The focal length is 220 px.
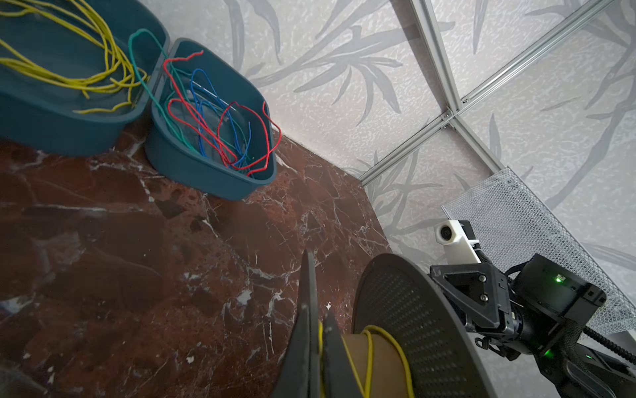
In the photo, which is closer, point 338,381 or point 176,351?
point 338,381

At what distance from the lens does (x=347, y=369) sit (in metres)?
0.065

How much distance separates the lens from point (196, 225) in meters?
0.274

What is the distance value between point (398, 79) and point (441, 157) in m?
0.309

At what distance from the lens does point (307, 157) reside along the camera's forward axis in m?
0.618

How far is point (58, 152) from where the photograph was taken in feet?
0.656

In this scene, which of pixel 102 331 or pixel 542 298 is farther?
pixel 542 298

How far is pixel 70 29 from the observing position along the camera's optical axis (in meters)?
0.276

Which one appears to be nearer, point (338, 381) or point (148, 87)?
point (338, 381)

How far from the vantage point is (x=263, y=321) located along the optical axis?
27.3cm

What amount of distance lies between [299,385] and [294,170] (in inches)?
18.76

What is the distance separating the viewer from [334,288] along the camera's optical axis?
40.8 centimetres

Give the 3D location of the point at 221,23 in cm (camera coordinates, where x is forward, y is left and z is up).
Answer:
(39.7, 17.0, 29.0)

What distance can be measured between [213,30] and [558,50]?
0.895m

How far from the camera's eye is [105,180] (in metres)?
0.225

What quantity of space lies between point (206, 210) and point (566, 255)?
766 millimetres

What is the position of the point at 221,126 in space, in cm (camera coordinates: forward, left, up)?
(39.8, 17.1, 12.0)
